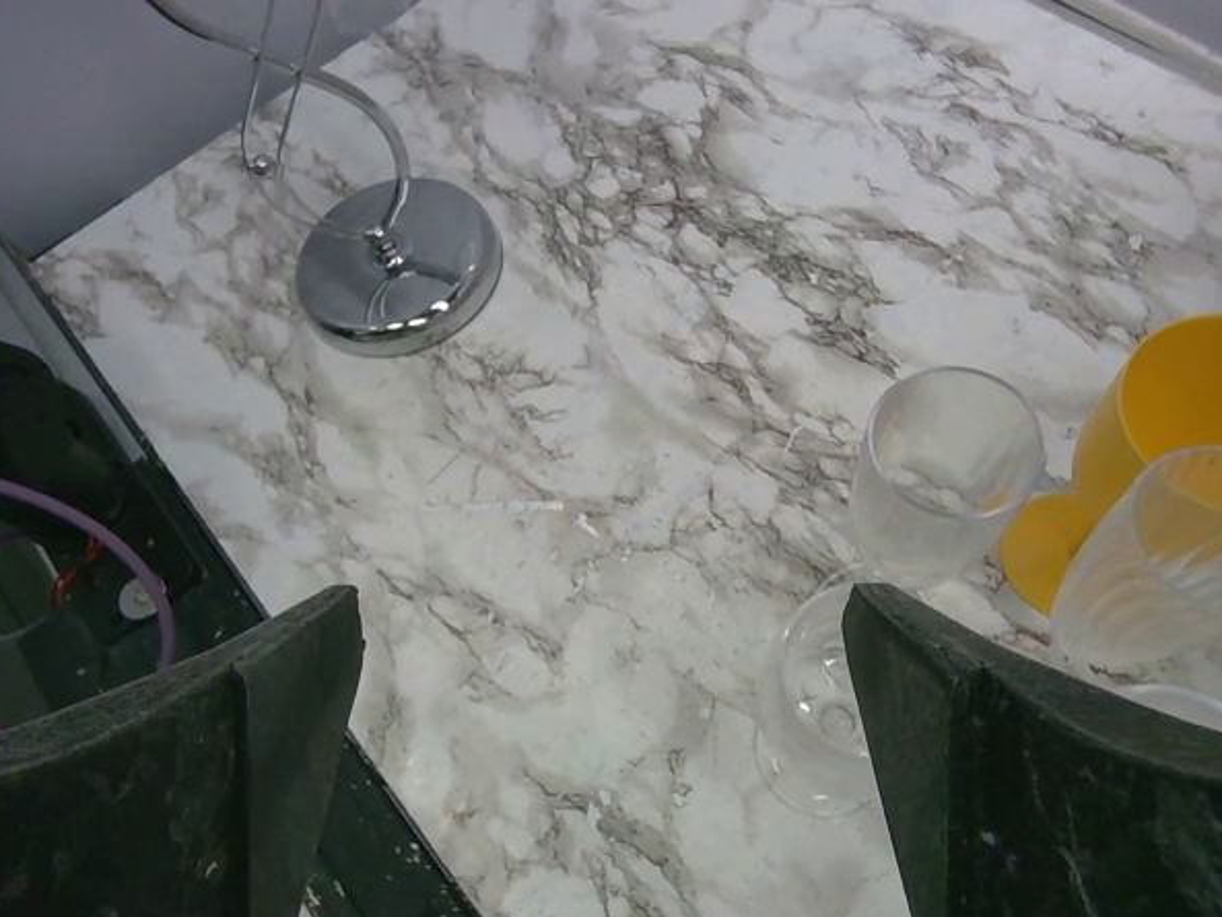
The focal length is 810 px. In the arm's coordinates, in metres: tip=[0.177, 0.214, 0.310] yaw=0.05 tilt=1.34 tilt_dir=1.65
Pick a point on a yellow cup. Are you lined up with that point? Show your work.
Yellow cup: pixel (1210, 380)
Going straight down, the gripper lands at: (694, 788)
Error right in the image ≈ 0.214 m
Error up in the image ≈ 0.126 m
Image right, in the arm's axes = (cos(yaw), sin(yaw)) = (cos(0.05), sin(0.05)) = (0.999, 0.050)
Image up, in the arm's axes = (-sin(yaw), cos(yaw)) = (-0.050, 0.999)
Move = error right × image right + error up × image up = 0.214 × (0.999, 0.050) + 0.126 × (-0.050, 0.999) = (0.207, 0.137) m
New position = tip + move = (0.177, 0.214) + (0.207, 0.137) = (0.384, 0.351) m
Distance to move = √(0.207² + 0.137²) = 0.248 m
Lined up (within 0.02 m)? 0.248 ≥ 0.02, so no
